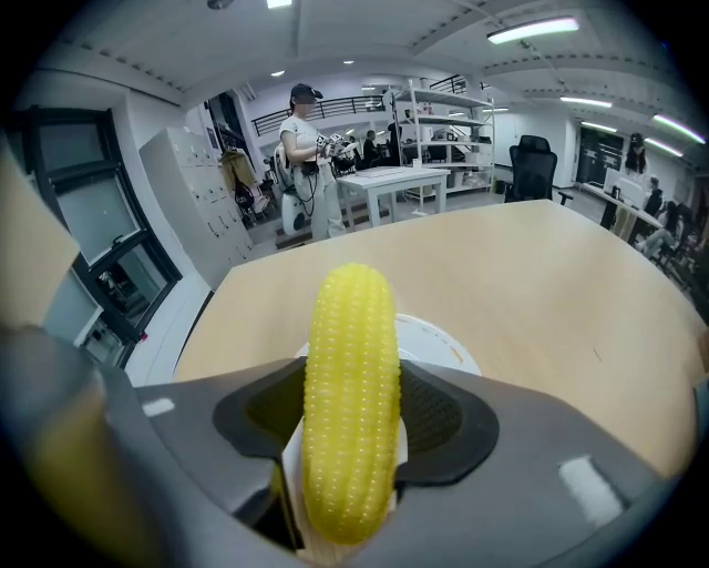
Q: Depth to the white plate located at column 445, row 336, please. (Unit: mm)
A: I'd say 123 mm.
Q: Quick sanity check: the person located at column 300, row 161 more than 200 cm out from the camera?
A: No.
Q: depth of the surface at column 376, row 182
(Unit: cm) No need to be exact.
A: About 81 cm.
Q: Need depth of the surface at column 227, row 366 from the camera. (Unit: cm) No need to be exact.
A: It's roughly 15 cm from the lens.
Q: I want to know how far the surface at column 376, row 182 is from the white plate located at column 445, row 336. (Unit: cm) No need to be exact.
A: I'd say 87 cm.
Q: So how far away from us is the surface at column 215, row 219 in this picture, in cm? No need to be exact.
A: I'd estimate 147 cm.
